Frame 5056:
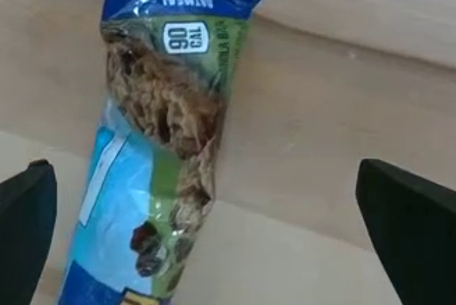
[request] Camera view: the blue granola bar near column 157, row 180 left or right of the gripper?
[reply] left
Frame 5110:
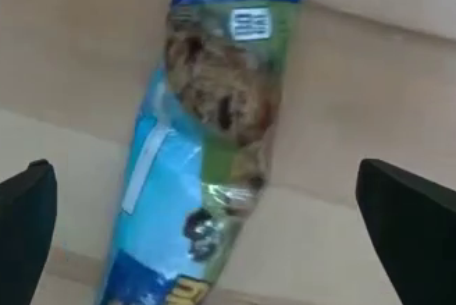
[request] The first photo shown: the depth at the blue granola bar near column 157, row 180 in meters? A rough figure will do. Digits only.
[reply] 0.12
